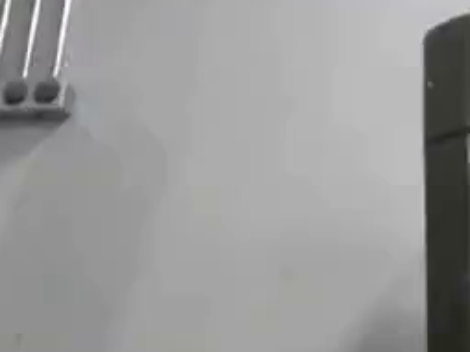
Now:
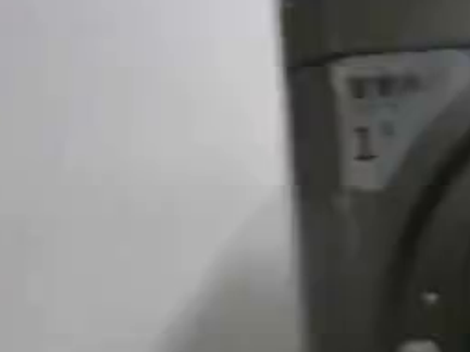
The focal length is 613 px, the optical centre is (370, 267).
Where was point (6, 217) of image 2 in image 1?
[197, 260]
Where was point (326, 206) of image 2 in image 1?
[453, 263]
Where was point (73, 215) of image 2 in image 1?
[249, 261]
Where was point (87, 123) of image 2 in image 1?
[268, 181]
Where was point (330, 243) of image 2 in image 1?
[454, 297]
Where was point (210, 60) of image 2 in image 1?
[376, 126]
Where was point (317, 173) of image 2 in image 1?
[447, 233]
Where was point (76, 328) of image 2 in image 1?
out of view
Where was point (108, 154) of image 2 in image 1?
[283, 209]
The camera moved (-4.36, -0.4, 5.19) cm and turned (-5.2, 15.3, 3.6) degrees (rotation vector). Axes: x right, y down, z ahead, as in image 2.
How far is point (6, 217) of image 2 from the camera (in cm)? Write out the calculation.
Match in image 1: (197, 260)
Lens distortion: small
With the camera's turn undone = (197, 260) rotated by (5.2, -15.3, -3.6) degrees = (-3, 217)
Parallax in x = -3 - 6 = -9 px, too small to triangulate
Depth ≈ 132.2 cm
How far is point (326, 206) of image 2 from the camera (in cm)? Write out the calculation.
Match in image 1: (453, 263)
Lens distortion: small
With the camera's turn undone = (453, 263) rotated by (5.2, -15.3, -3.6) degrees = (286, 207)
Parallax in x = 286 - 326 = -40 px
Pixels from centre = 286 - 370 = -84 px
Depth = (focal length · move right - pixels from centre · move ahead) / parallax = (613 · (-4.36) - (-84) · 5.19) / (-40) = (-2672.68 - (-435.96)) / (-40) = -2236.72 / (-40) = 55.9 cm
